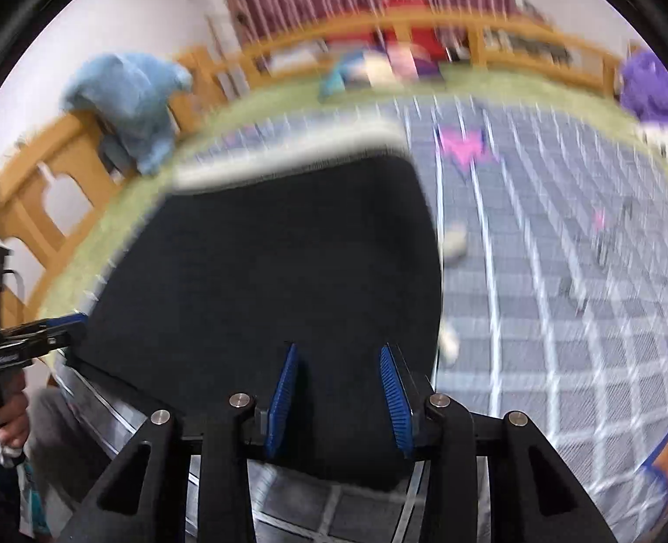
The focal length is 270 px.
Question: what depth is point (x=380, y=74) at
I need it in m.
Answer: 0.589

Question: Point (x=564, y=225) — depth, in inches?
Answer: 7.9

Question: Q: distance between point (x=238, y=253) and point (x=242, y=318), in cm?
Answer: 5.3

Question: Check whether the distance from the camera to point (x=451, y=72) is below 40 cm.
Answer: no

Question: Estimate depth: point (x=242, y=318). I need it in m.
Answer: 0.158

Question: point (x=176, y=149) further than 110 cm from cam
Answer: no

